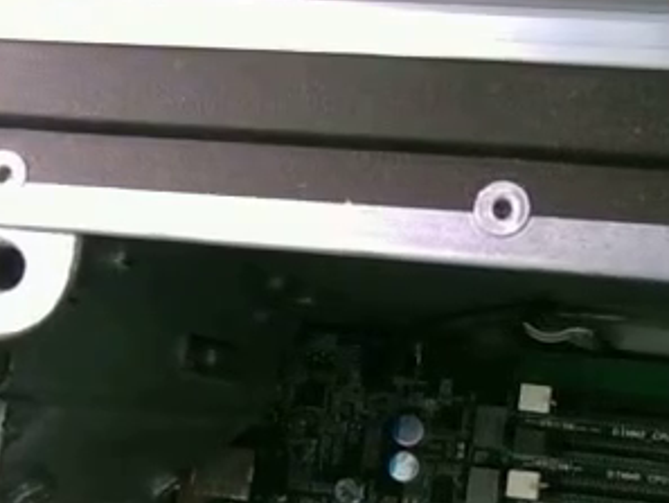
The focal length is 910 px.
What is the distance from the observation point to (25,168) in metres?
0.097

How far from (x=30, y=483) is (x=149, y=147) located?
5.8 centimetres

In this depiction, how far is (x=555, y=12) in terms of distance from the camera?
25.6cm

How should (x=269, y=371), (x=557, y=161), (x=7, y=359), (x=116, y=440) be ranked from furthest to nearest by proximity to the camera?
(x=269, y=371), (x=116, y=440), (x=7, y=359), (x=557, y=161)

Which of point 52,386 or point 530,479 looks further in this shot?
point 530,479

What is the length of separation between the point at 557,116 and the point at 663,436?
14.7 cm

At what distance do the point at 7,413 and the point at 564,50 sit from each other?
19.1 cm

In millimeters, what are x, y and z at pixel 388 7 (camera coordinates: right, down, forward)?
(16, -69, 269)

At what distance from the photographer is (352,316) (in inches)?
8.49

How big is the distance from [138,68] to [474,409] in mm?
147

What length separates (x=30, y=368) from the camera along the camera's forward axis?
11.4 cm

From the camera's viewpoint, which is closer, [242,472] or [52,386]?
[52,386]

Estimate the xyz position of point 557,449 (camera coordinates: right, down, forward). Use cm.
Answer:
(5.4, 4.7, 21.0)

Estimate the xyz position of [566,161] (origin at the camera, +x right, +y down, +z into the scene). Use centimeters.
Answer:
(2.1, -0.8, 8.3)

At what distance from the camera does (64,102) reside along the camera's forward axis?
0.316ft

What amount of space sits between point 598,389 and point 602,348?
10mm

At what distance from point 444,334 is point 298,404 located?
1.65 inches

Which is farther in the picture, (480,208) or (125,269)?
(125,269)

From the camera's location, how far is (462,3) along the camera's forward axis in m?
0.264

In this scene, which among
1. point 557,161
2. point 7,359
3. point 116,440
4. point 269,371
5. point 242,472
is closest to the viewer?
point 557,161

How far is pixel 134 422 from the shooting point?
143 mm

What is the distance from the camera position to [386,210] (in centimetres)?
8.7

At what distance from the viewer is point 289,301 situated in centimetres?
18.2
